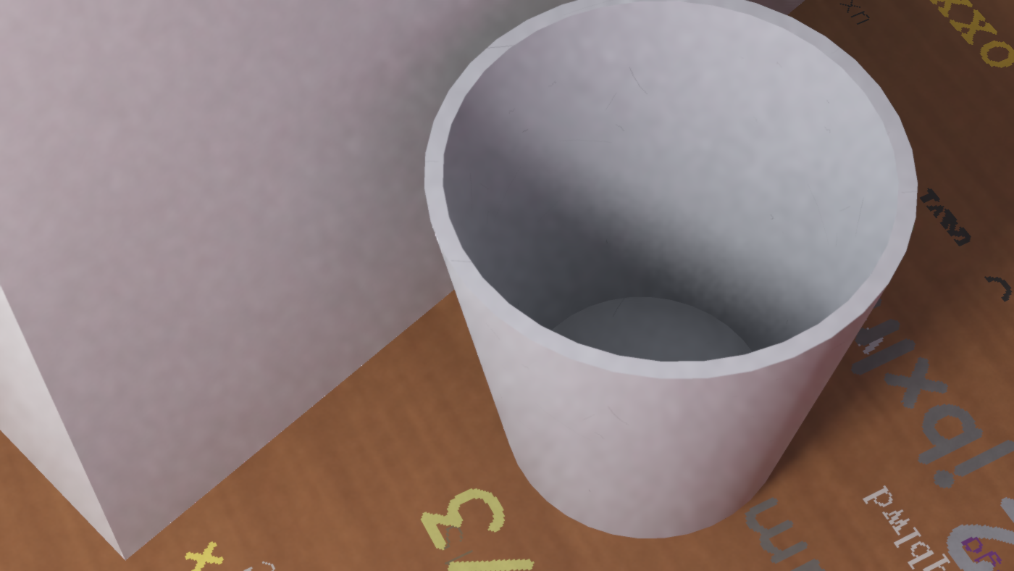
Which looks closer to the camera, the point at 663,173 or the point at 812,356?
the point at 812,356

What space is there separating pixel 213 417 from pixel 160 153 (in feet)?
0.24

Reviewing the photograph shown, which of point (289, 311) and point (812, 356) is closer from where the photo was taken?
point (812, 356)

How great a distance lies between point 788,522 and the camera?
13.10 inches

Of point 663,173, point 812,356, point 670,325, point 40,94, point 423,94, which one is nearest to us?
point 40,94

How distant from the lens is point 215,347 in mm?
307

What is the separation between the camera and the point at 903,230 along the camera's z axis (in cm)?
27.4

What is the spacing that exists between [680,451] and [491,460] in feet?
0.20

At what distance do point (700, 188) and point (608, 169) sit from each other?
18mm

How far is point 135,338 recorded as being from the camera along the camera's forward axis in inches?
11.30

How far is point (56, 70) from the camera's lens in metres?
0.23

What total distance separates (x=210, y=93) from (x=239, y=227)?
34 mm

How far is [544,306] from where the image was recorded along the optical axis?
34.6 cm

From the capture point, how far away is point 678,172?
0.33m

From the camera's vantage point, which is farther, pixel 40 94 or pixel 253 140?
pixel 253 140

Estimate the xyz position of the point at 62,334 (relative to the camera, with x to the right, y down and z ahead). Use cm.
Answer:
(-6.9, 0.8, 27.2)

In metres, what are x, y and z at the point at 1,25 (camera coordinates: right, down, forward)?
(-0.064, -0.033, 0.222)

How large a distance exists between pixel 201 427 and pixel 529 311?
0.07 m

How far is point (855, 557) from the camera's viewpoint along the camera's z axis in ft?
1.08

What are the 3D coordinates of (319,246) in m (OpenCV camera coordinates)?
(-0.034, -0.007, 0.313)

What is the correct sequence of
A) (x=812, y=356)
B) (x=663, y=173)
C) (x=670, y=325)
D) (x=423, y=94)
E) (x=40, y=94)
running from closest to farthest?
(x=40, y=94), (x=812, y=356), (x=423, y=94), (x=663, y=173), (x=670, y=325)

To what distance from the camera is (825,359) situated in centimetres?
27.4

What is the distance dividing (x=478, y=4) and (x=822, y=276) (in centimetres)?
7.9
